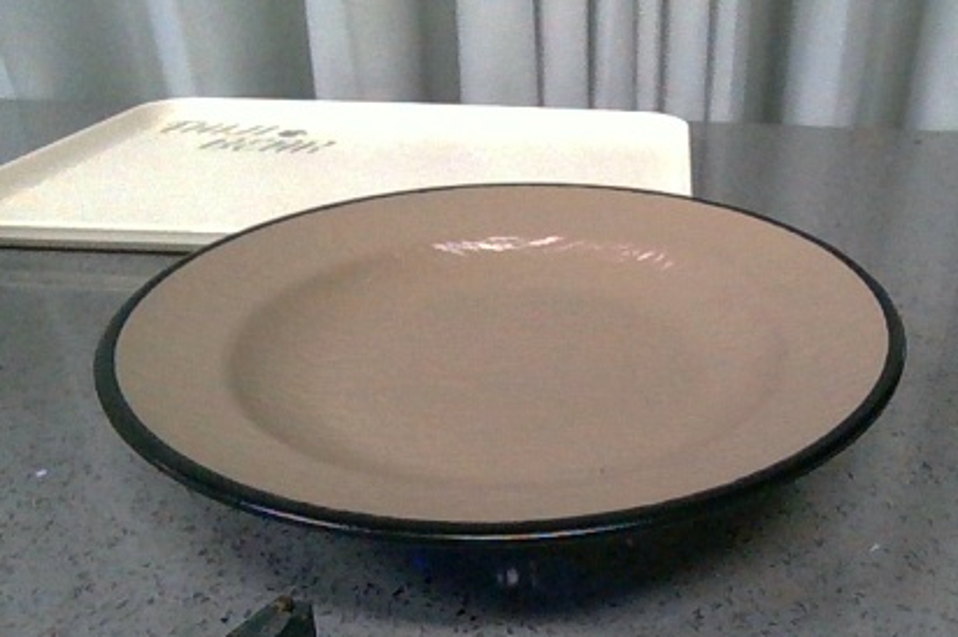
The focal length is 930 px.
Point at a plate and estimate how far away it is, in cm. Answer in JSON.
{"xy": [473, 361], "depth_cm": 30.7}
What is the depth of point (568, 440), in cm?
27.2
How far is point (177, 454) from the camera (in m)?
0.20
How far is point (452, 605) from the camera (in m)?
0.23
